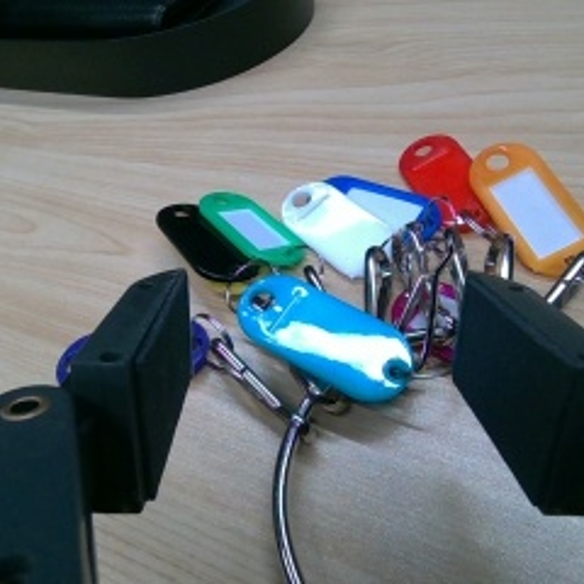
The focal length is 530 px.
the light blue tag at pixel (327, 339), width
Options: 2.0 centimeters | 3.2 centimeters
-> 2.0 centimeters
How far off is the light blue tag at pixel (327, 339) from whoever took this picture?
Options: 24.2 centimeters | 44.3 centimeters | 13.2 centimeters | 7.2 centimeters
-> 13.2 centimeters
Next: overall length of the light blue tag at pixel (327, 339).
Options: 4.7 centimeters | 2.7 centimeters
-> 4.7 centimeters
